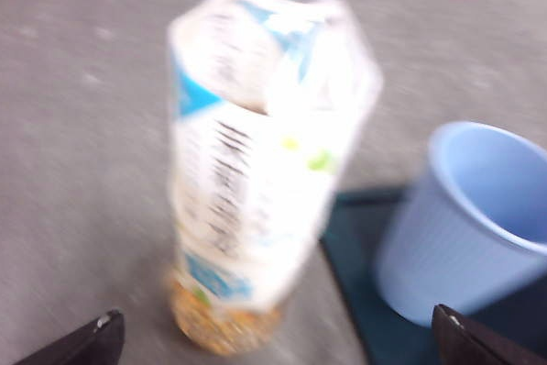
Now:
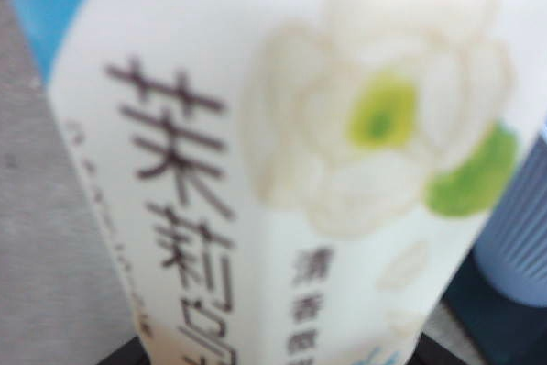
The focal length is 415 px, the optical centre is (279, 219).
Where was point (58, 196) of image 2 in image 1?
[19, 123]
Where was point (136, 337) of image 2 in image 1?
on the gripper
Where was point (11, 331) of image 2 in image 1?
out of view
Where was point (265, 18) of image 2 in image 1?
out of view
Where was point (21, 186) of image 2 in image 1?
out of view
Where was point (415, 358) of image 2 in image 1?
on the gripper
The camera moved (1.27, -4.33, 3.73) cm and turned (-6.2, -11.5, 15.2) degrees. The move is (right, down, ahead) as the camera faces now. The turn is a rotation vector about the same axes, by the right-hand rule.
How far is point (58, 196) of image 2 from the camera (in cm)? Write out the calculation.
Match in image 1: (19, 123)
Lens distortion: small
Without the rotation = (19, 123) rotated by (6.2, 11.5, -15.2) degrees = (99, 143)
Shift in y = 143 - 196 = -53 px
Pixels from centre = 143 - 219 = -76 px
Depth = (focal length * move down - pixels from centre * move ahead) / shift = (415 * (-4.33) - (-76) * 3.73) / (-53) = (-1796.95 - (-283.48)) / (-53) = -1513.47 / (-53) = 28.6 cm
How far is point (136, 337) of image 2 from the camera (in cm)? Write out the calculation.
Match in image 1: it moves with the camera, so can't triangulate
Depth ≈ 10.1 cm
